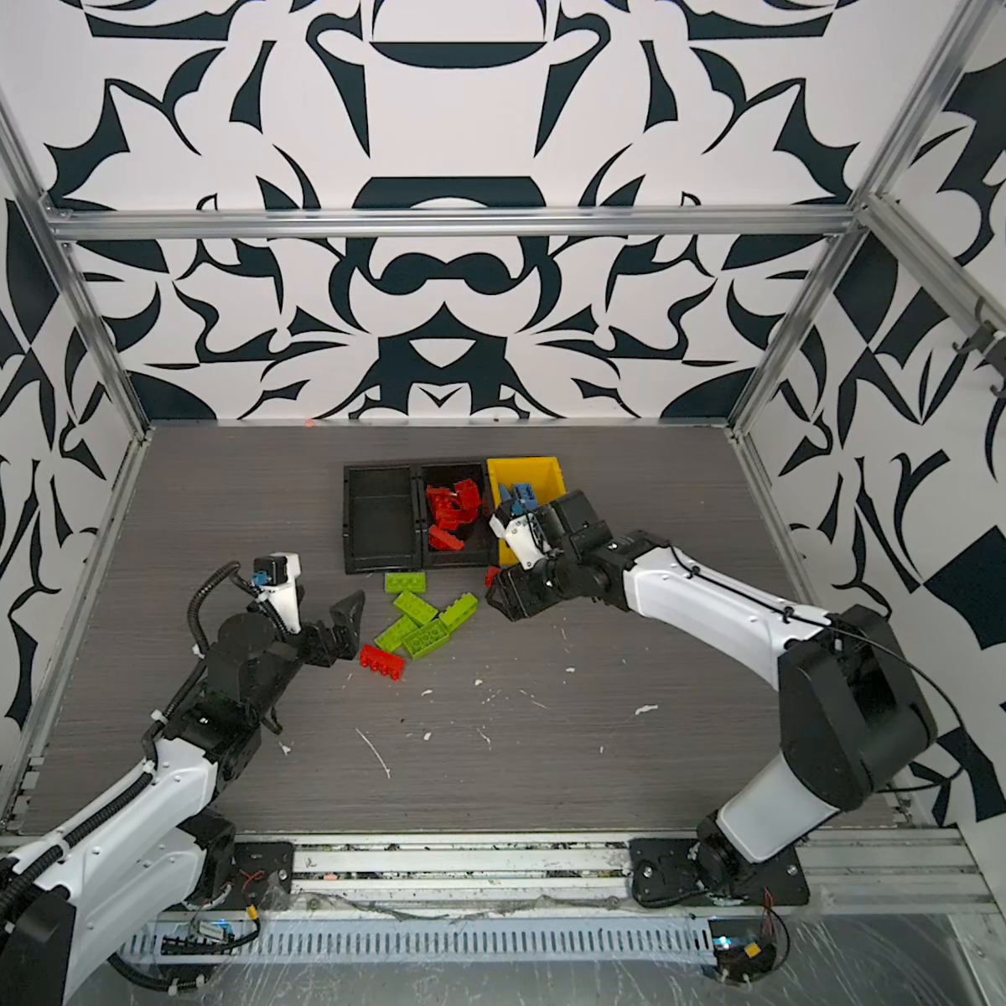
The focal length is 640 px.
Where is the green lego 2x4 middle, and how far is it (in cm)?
(423, 612), 96.6 cm
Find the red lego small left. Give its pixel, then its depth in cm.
(391, 666), 91.4 cm
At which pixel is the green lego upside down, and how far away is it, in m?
(422, 641), 0.929 m
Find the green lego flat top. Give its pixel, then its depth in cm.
(395, 583), 101.4 cm
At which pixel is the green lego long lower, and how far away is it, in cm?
(396, 634), 95.3 cm
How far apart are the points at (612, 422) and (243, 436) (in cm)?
73.7
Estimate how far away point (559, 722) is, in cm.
88.0
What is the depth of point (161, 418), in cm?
128.2
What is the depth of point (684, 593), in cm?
58.4
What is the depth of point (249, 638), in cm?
64.0
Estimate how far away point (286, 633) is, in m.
0.740
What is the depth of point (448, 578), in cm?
101.5
